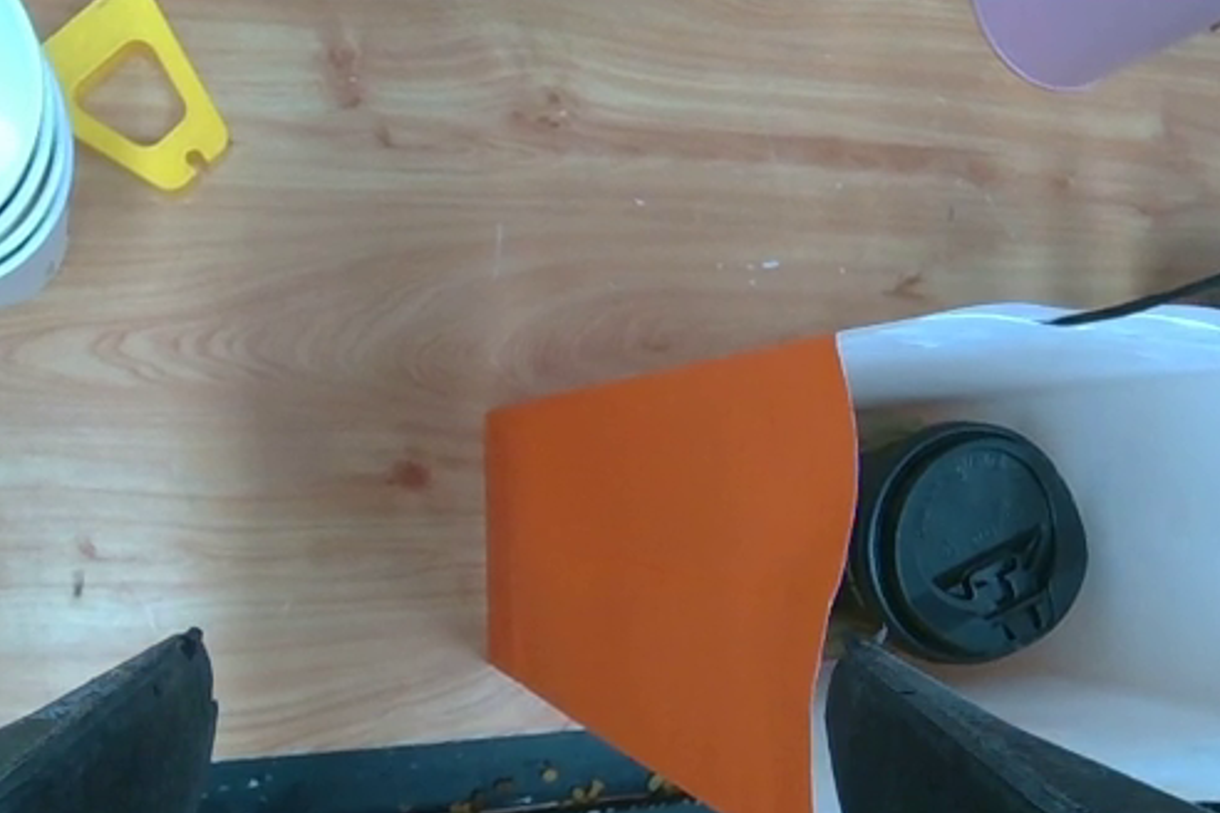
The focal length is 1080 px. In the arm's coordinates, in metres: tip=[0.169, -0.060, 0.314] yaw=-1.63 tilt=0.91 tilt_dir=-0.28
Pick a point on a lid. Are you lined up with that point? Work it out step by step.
Lid: pixel (973, 556)
Spot straight below the gripper: (316, 560)
Gap right in the image: about 0.220 m
Gap up in the image: about 0.008 m
Image right, in the arm's axes = (cos(yaw), sin(yaw)) = (cos(-1.63), sin(-1.63)) = (-0.059, -0.998)
Image up, in the arm's axes = (-sin(yaw), cos(yaw)) = (0.998, -0.059)
Move = gap right * image right + gap up * image up = 0.220 * (-0.059, -0.998) + 0.008 * (0.998, -0.059) = (-0.005, -0.220) m
Goal = tip + move = (0.169, -0.060) + (-0.005, -0.220) = (0.164, -0.280) m
Distance to move = sqrt((-0.005)^2 + (-0.220)^2) = 0.220 m
Lined up (within 0.02 m)? 0.220 >= 0.02, so no
